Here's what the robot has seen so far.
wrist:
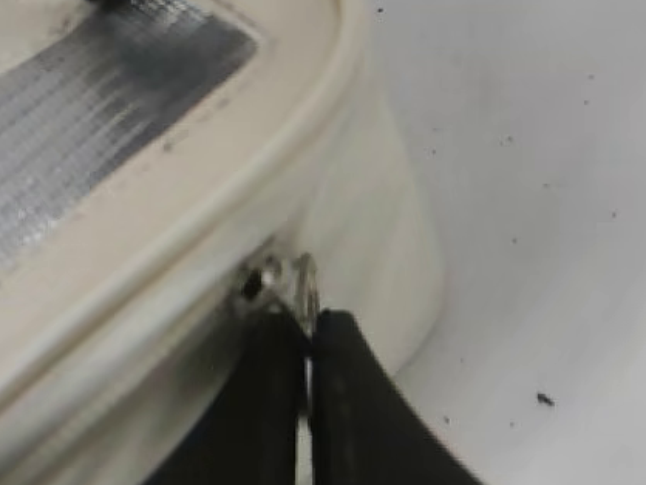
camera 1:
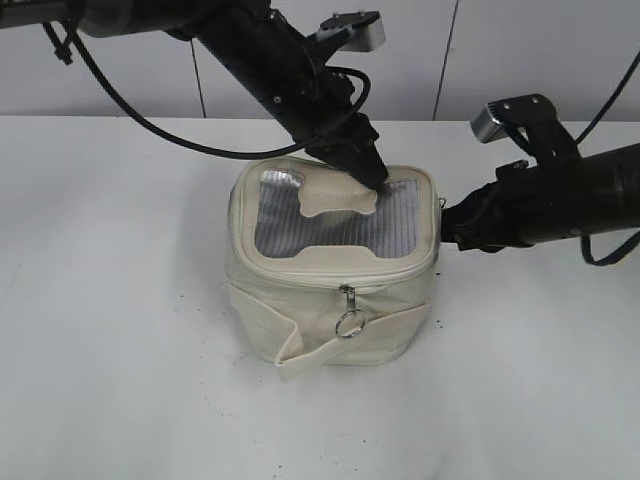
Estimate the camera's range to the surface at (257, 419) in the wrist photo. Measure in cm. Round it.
9 cm.

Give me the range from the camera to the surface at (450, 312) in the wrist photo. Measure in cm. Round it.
21 cm.

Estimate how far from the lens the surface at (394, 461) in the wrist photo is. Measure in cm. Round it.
8 cm.

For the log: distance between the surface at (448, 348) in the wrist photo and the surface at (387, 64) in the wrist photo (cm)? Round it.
9 cm.

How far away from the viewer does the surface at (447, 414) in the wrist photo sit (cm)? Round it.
20 cm.

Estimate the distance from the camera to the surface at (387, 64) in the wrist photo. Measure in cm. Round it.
23 cm.

